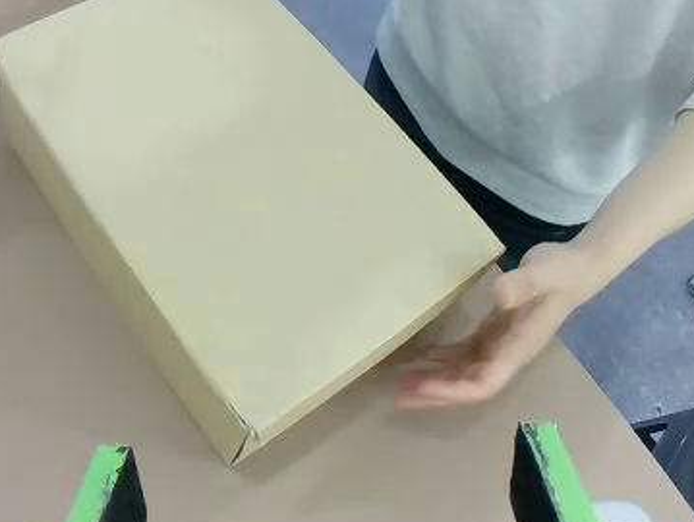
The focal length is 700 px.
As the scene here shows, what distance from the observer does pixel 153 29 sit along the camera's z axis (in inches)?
18.10

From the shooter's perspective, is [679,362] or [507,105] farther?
[679,362]

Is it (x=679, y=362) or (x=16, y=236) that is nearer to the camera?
(x=16, y=236)

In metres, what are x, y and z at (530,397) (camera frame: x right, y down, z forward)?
(0.138, 0.101, 0.509)

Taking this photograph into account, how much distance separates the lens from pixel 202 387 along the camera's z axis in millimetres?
391

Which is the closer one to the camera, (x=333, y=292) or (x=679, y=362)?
(x=333, y=292)

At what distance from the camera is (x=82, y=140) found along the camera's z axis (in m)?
0.409

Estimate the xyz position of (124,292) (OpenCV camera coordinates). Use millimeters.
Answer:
(-140, 21, 432)

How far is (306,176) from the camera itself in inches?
16.89

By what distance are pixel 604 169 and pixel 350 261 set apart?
0.329 m

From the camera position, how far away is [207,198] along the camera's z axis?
16.12 inches

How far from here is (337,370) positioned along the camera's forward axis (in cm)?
37.7

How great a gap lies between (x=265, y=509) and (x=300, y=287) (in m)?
0.159

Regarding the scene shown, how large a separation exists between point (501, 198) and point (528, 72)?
179 millimetres

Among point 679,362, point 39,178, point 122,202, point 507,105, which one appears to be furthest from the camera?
point 679,362

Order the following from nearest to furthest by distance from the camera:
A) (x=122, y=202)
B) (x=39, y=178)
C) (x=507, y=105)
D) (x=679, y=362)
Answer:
1. (x=122, y=202)
2. (x=39, y=178)
3. (x=507, y=105)
4. (x=679, y=362)

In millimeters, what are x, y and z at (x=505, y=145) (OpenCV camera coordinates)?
(152, -107, 654)

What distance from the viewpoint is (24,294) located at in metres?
0.474

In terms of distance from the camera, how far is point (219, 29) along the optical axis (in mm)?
470

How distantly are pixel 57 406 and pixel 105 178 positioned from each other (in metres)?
0.166

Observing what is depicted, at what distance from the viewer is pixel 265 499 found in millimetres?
447

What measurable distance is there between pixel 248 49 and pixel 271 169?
100 mm

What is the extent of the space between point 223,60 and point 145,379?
225 mm
